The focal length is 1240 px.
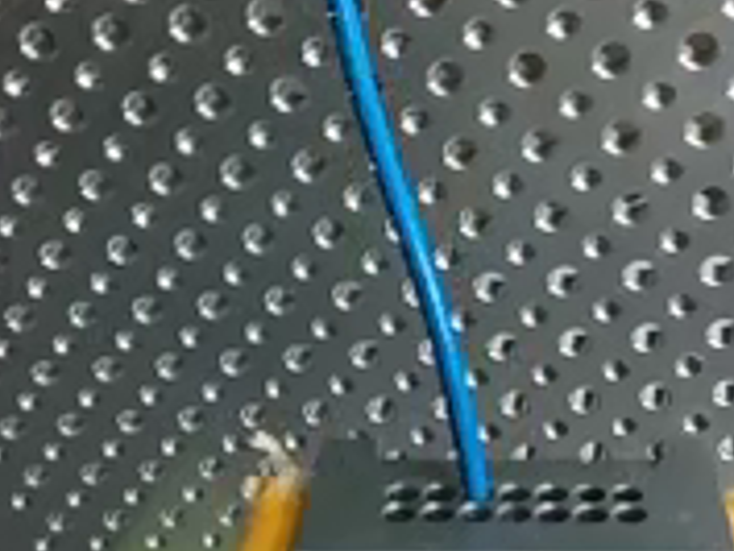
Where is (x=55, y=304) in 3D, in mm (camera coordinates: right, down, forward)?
(-88, 9, 369)

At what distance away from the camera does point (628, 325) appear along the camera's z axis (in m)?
0.329

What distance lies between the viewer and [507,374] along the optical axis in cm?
34.7

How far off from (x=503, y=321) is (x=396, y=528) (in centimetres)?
21.6

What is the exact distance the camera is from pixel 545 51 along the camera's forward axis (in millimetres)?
293

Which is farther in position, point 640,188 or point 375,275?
point 375,275

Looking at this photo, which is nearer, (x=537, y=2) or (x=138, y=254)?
(x=537, y=2)

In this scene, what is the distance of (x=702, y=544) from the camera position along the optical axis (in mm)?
119

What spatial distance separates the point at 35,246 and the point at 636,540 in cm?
26.9

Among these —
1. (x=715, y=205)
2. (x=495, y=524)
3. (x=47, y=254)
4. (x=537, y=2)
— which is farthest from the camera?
(x=47, y=254)

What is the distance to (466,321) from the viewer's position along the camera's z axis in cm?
34.4

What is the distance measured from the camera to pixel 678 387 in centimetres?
33.6

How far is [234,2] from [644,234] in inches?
4.53

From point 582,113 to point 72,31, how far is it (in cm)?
12.6

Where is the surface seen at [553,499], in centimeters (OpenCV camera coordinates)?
(2.0, 2.4, 12.9)

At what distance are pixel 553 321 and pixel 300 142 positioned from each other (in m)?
0.082

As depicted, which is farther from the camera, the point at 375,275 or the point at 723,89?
the point at 375,275

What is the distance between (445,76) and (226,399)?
0.126 m

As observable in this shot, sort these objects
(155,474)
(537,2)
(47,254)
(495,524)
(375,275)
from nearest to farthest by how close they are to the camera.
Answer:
(495,524)
(537,2)
(375,275)
(47,254)
(155,474)

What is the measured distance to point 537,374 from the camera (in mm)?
347

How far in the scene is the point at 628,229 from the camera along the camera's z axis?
1.029 feet

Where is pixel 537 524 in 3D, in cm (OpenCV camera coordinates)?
(1.7, 2.5, 12.4)

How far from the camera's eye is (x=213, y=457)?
390 millimetres
